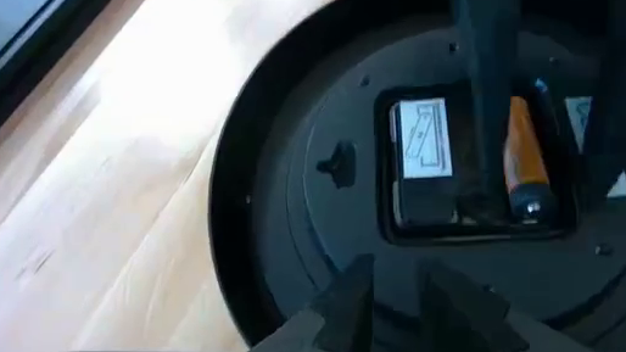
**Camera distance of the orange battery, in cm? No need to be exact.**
14

